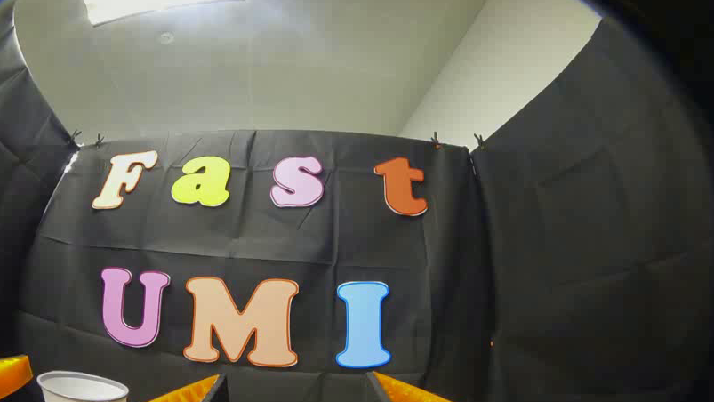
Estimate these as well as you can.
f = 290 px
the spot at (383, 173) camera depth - 43 inches
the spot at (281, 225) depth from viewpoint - 34 inches
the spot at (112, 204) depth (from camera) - 30 inches
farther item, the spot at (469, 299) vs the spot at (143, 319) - the spot at (469, 299)
